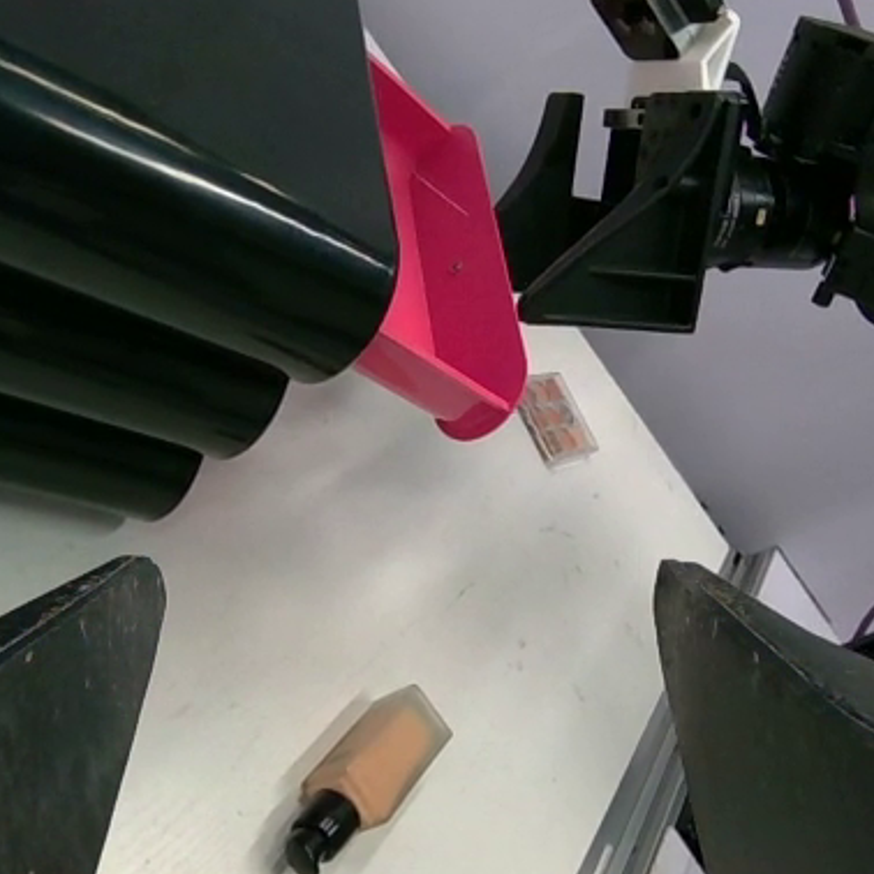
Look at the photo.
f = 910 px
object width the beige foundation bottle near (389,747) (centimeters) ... 3.7
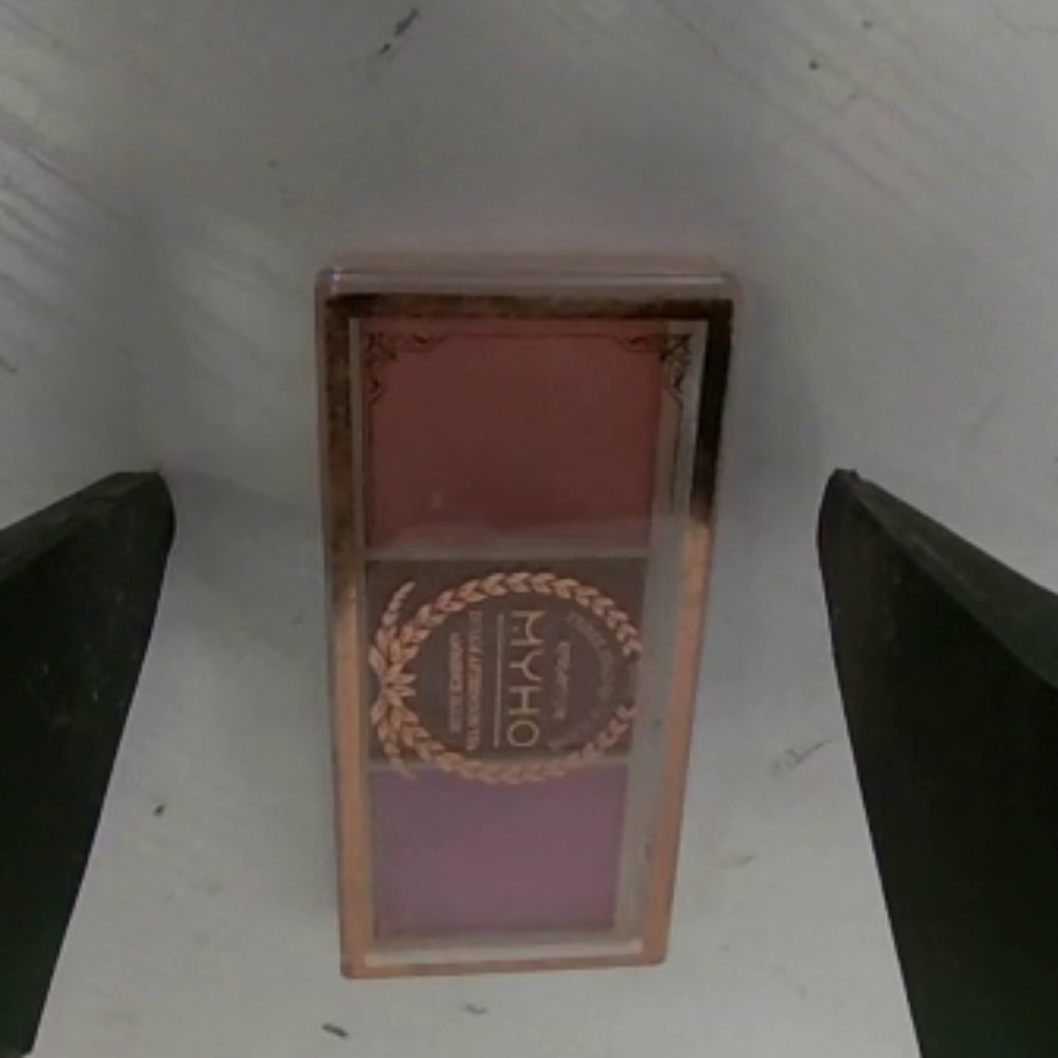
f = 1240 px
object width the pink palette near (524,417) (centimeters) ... 4.6
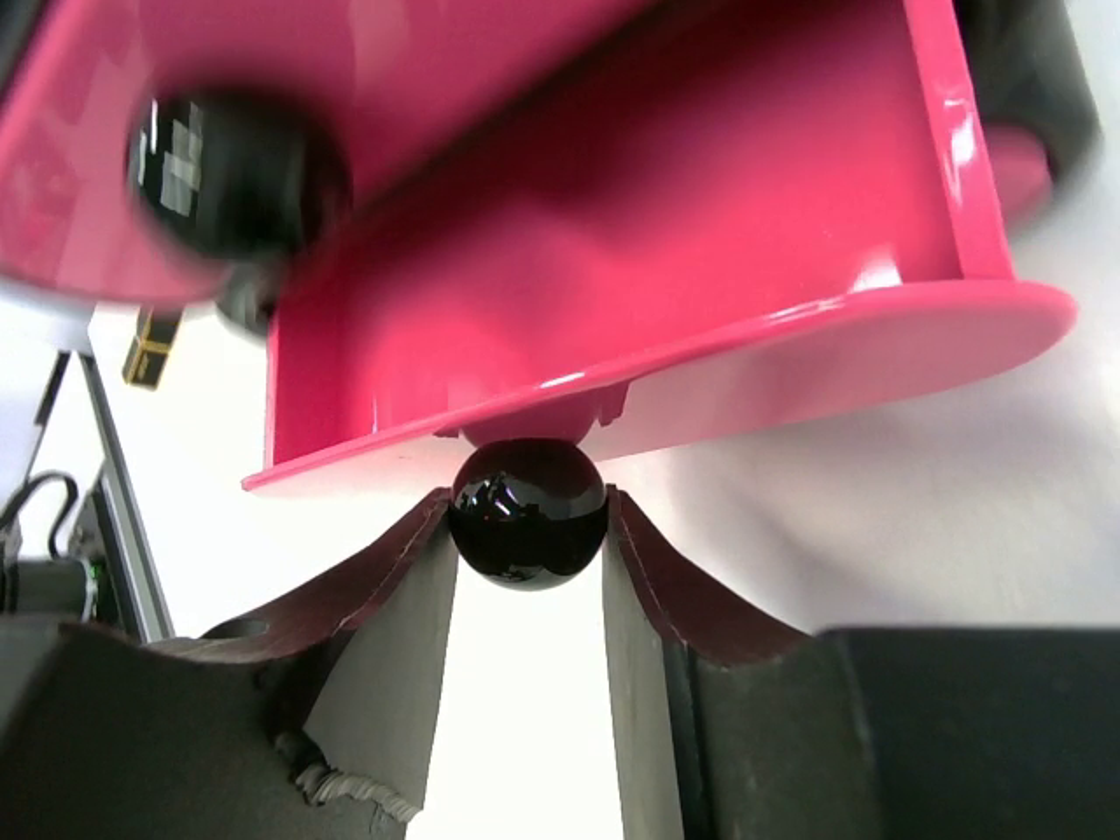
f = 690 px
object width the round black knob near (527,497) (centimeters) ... 2.9
